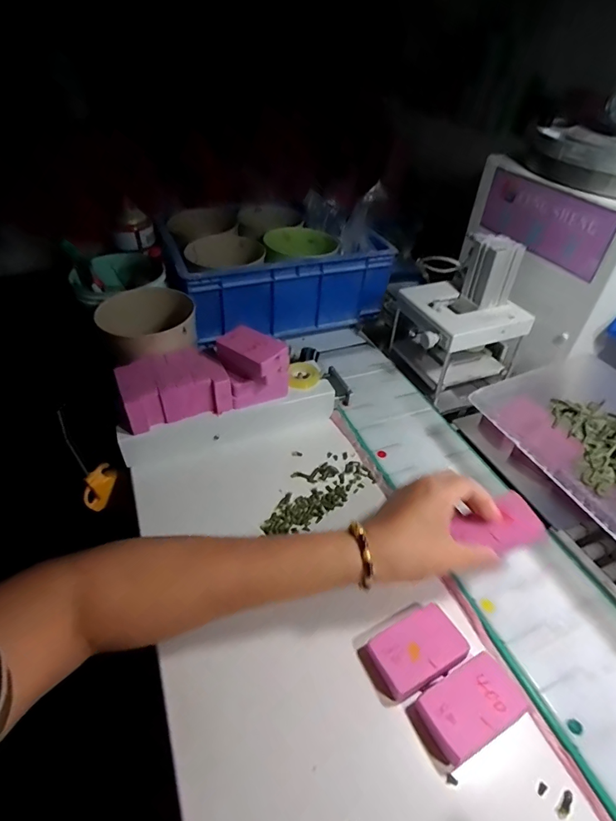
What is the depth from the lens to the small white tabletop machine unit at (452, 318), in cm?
59.6
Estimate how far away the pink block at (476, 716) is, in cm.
32.7
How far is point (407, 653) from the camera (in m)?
0.344
